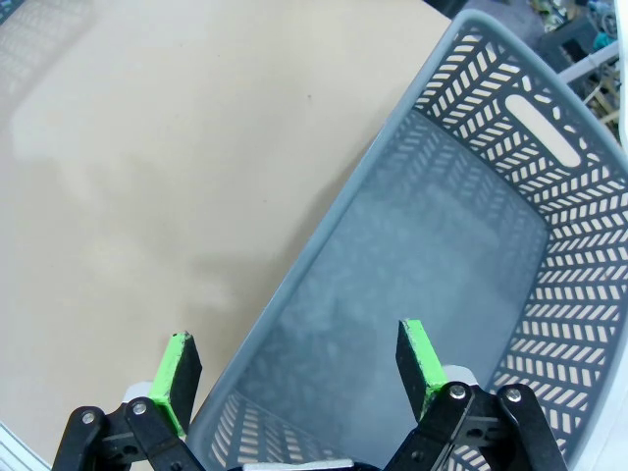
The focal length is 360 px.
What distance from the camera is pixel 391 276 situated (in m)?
0.272

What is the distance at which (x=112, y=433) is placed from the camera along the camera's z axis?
0.268 feet

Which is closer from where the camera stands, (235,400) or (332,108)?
(235,400)

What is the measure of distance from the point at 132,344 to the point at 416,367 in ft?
0.685

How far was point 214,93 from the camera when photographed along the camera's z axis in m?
0.268

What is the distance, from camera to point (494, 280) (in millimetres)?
290

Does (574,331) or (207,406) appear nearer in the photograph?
(207,406)

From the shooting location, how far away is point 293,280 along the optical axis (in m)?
0.137

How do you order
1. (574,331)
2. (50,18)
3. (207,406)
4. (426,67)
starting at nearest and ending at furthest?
(207,406) < (426,67) < (574,331) < (50,18)

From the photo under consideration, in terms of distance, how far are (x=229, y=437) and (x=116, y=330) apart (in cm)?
12.8

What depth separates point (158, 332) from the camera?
0.778 feet

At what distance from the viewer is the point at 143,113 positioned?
0.834ft

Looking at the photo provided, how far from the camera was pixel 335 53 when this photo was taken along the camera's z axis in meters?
0.294

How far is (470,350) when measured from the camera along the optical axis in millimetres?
279

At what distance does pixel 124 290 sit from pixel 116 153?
0.108 meters

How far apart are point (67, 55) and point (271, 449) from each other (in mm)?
369

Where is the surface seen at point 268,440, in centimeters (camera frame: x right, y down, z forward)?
(-2.8, 12.0, 19.5)

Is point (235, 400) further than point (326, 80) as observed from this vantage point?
No

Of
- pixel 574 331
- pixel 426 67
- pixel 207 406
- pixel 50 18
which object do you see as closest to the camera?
pixel 207 406

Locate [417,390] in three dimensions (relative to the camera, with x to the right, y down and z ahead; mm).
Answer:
(35, 49, 108)

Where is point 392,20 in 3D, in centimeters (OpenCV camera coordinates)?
(8.3, -23.2, 31.4)

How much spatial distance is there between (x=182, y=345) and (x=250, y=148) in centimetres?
18.4

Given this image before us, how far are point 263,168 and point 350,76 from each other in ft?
0.392
